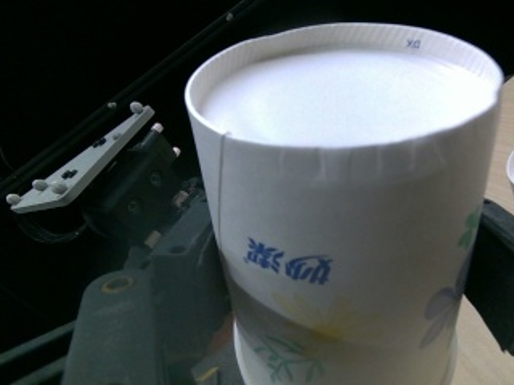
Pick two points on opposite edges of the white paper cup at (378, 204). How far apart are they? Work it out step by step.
Actual size: about 5.3 cm
Edge pixels: (209, 204), (482, 204)
Size in pixels = 482 - 209 = 273 px
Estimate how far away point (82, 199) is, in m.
0.169
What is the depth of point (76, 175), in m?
0.164
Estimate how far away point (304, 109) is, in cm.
6.8
